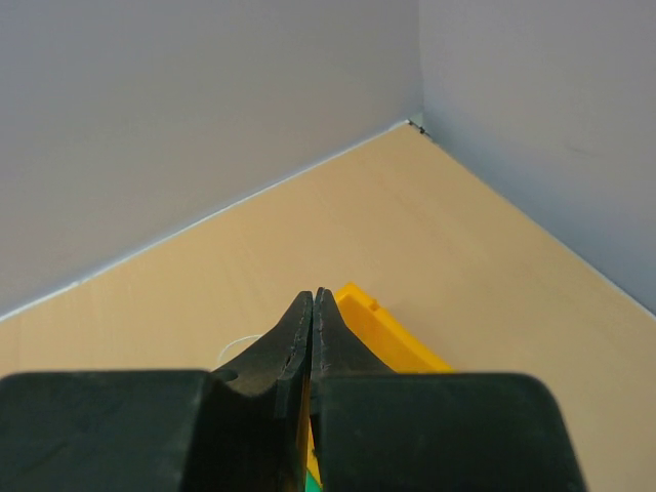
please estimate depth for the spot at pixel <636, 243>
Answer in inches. 15.1 in
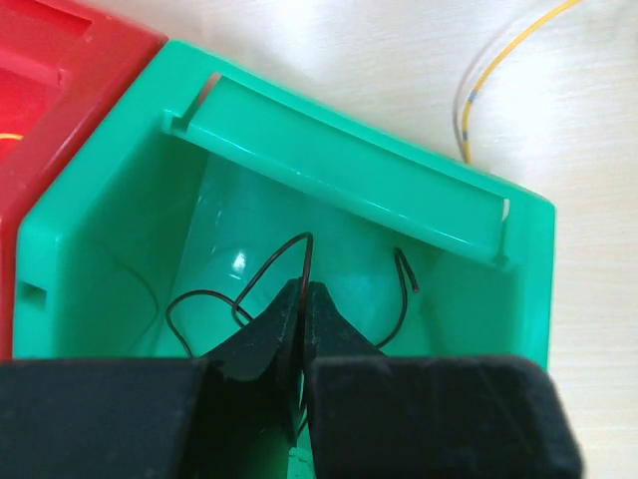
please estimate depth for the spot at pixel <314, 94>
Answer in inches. 5.4 in
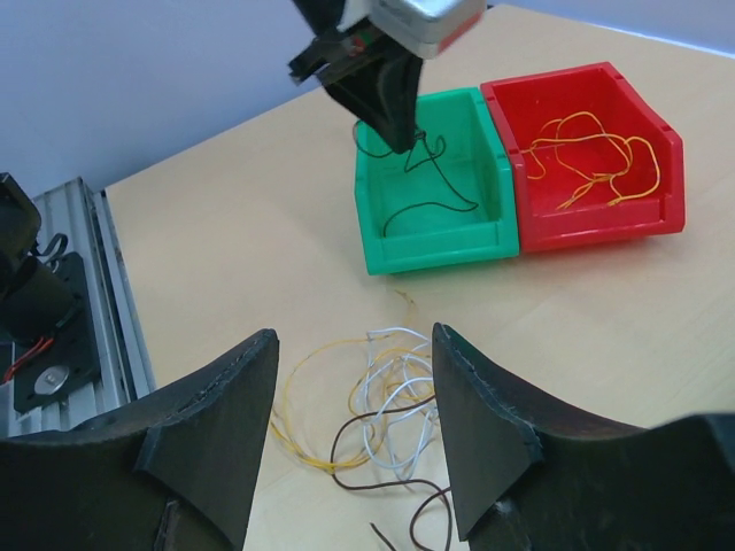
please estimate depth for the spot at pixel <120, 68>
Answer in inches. 23.0 in
